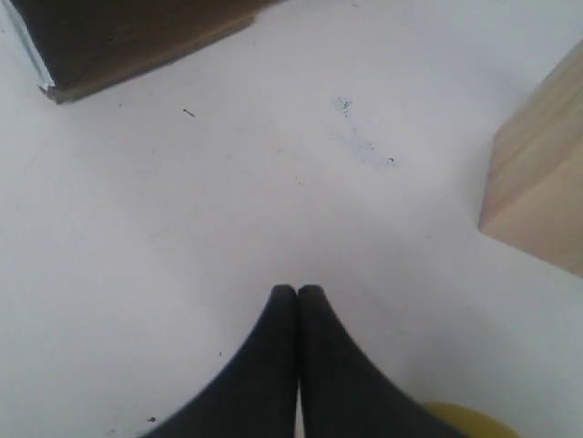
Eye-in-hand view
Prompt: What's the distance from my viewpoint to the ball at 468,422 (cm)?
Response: Looks like 14.7 cm.

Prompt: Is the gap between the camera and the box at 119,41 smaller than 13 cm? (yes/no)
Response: no

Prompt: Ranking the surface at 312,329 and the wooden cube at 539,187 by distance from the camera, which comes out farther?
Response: I'd go with the wooden cube at 539,187.

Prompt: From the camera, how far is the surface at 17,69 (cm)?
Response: Depth: 18.8 cm.

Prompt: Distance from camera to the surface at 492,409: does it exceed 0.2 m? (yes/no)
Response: no

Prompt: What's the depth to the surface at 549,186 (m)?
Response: The surface at 549,186 sits about 0.153 m away.

